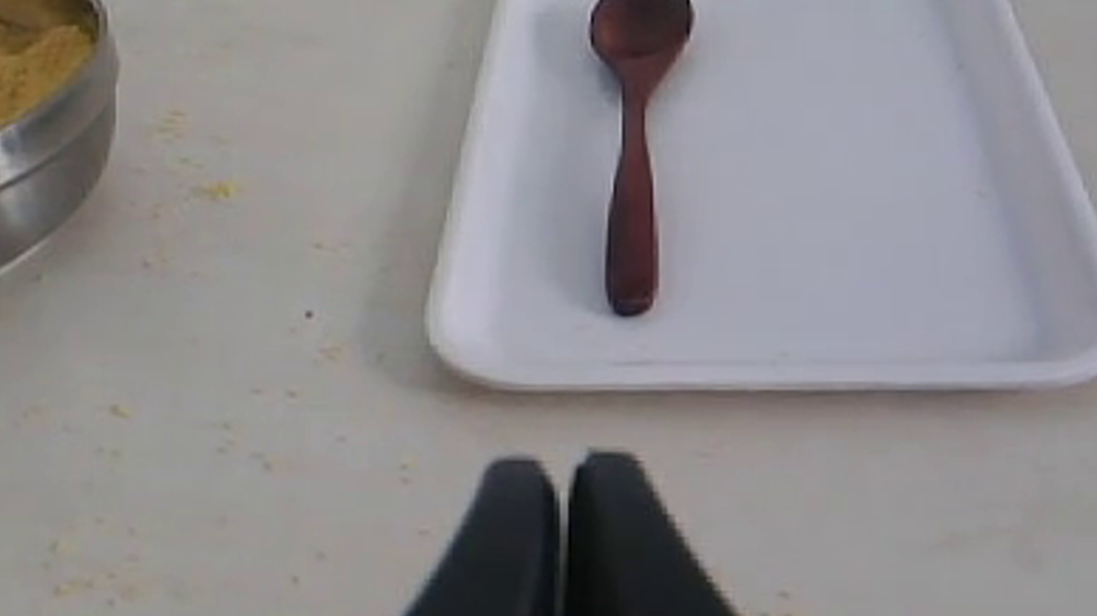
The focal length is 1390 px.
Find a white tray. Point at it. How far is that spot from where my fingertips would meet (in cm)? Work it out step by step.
Where the fingertips would meet: pixel (564, 552), depth ≈ 12.0 cm
White tray: pixel (875, 213), depth ≈ 44.3 cm
Ahead = object depth - fingertip depth = 44.3 - 12.0 = 32.3 cm
Right of the fingertips ≈ 9.7 cm
Down from the fingertips ≈ -2.2 cm
Straight-line distance = sqrt(ahead^2 + right^2 + down^2) = sqrt(32.3^2 + 9.7^2 + (-2.2)^2) = 33.8 cm
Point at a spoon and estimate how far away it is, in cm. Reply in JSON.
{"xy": [643, 18], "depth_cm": 52.8}
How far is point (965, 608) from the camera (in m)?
0.320
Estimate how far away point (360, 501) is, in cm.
36.0
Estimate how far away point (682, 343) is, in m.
0.399
